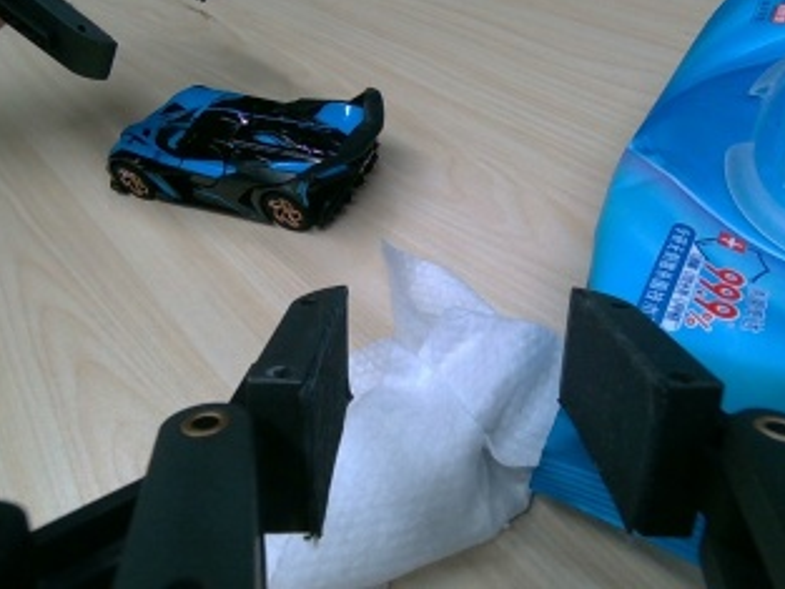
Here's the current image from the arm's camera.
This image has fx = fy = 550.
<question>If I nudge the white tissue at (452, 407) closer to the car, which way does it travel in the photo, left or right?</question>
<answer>left</answer>
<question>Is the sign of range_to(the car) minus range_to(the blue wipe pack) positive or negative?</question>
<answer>positive</answer>
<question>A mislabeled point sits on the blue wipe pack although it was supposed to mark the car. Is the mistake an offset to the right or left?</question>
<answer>right</answer>
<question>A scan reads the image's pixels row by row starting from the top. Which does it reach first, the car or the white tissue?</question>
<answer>the car</answer>
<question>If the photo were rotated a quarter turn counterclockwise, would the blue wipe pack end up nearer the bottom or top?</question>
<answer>top</answer>
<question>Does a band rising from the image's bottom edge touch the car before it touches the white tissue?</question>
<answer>no</answer>
